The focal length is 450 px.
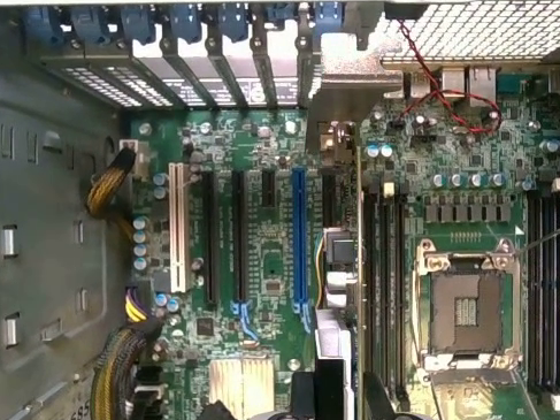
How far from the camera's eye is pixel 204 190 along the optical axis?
31.3 cm

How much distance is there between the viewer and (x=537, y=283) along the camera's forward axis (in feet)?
0.995

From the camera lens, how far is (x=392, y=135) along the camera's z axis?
1.020 ft

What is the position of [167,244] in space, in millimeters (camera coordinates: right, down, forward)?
(-78, 24, 317)

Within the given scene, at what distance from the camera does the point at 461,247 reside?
0.308 metres

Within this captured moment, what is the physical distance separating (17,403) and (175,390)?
13.0cm

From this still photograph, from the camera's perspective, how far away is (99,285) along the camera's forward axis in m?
0.284

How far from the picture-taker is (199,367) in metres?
0.317

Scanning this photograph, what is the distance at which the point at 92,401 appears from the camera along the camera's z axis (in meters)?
0.236

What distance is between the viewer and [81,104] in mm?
266

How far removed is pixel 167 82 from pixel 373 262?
17.4 centimetres

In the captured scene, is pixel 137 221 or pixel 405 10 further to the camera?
pixel 137 221

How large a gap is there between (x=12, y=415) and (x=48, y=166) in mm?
115

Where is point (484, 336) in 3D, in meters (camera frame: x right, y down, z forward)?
(0.143, 0.088, 0.306)

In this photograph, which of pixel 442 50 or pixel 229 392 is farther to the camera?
pixel 229 392

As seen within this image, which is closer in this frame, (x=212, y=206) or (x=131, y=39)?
(x=131, y=39)

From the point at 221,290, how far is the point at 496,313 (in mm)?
192

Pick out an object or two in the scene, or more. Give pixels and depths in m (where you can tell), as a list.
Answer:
- gpu (338, 282)
- CPU socket (465, 304): 0.308 m
- motherboard (263, 282): 0.315 m
